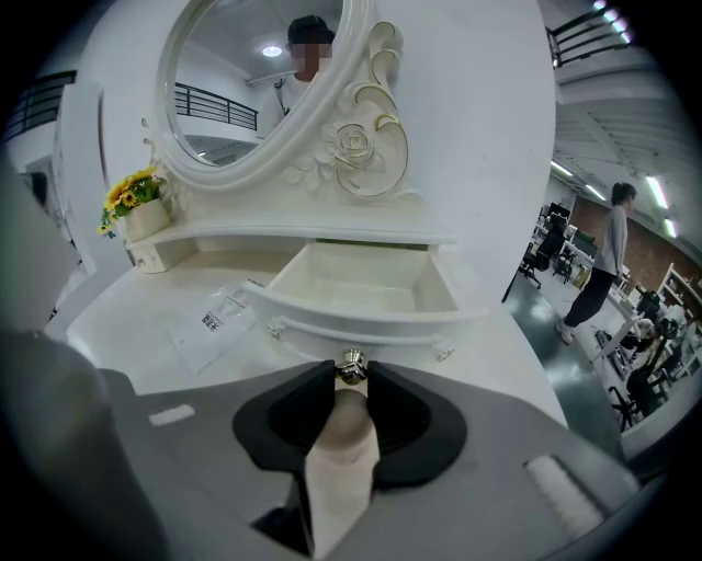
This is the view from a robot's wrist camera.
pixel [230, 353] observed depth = 5.5 inches
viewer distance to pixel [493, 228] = 10.8 inches
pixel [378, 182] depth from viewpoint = 9.4 inches
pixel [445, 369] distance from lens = 5.2 inches
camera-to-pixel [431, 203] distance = 10.3 inches
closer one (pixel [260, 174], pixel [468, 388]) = Pixel [468, 388]
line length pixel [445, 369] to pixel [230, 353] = 8.4 inches
